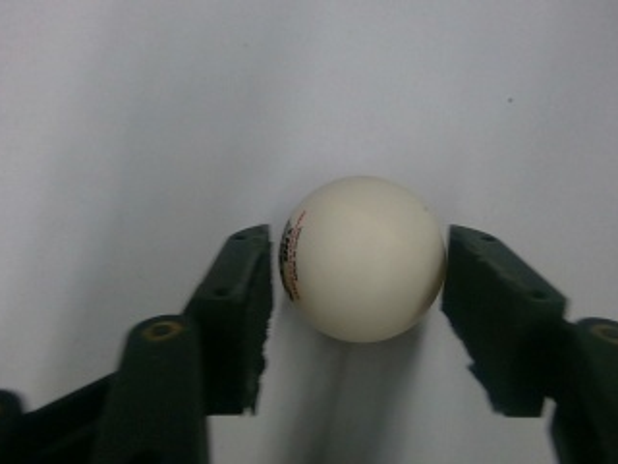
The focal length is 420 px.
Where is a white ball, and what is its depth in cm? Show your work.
Location: (360, 246)
Edges: (303, 200), (419, 316)
Size in the image = sqrt((419 - 303)^2 + (316 - 200)^2) = 164 px
True size: about 3.2 cm
Depth = focal length * true size / size in the image = 420 * 3.2 / 164 = 8.2 cm
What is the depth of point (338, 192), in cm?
8.3
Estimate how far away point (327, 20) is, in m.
0.137
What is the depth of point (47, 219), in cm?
13.2
